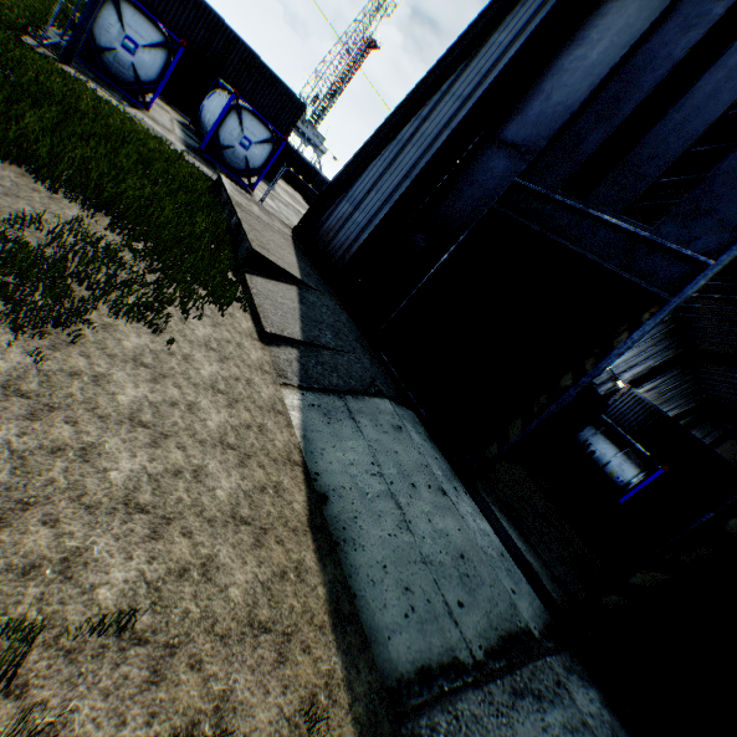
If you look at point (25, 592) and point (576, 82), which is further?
point (576, 82)

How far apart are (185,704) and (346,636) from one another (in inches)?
63.9

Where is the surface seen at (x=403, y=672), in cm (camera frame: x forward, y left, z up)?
(381, -33, -293)

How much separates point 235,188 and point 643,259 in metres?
12.9

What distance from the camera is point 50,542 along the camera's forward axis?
8.76ft

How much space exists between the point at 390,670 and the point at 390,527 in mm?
1641

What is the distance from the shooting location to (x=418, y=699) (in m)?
3.68

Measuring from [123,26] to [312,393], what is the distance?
57.5ft

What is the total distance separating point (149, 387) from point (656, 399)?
43252 mm

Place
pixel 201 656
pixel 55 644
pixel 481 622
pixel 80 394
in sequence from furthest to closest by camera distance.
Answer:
pixel 481 622, pixel 80 394, pixel 201 656, pixel 55 644

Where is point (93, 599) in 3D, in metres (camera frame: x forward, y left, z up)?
(2.60, 1.81, -1.53)

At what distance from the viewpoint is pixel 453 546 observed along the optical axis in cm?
542

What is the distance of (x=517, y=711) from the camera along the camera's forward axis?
399cm

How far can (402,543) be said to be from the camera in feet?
16.7

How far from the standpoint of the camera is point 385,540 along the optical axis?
502 cm

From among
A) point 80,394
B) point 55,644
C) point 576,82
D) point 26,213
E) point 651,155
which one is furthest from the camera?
point 576,82

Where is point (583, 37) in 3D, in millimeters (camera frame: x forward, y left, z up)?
(10208, -5454, 8393)

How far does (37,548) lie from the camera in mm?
2594

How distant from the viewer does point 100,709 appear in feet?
7.31

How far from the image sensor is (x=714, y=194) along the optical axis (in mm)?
6276

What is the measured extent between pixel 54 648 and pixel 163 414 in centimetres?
235

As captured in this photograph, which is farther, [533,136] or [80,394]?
[533,136]
